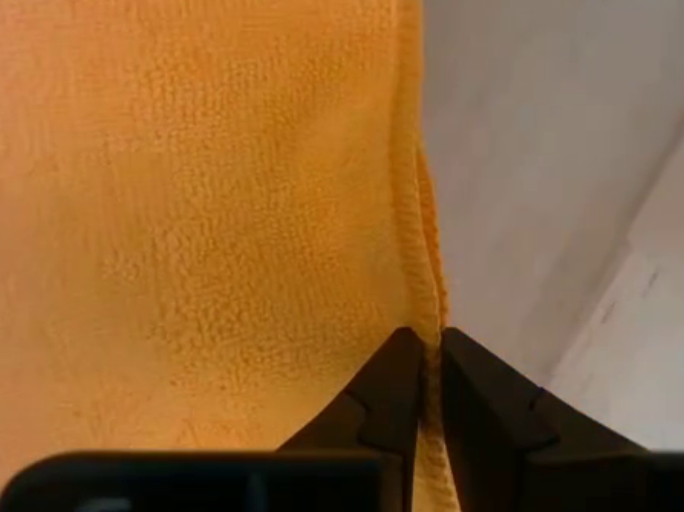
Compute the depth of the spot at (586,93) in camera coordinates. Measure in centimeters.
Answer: Around 17.0 centimeters
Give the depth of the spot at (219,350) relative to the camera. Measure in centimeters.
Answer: Around 12.4 centimeters
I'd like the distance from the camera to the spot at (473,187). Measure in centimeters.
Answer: Around 16.2 centimeters
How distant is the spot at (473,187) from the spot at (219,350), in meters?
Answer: Around 0.095 meters
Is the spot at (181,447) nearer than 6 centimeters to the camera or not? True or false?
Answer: False
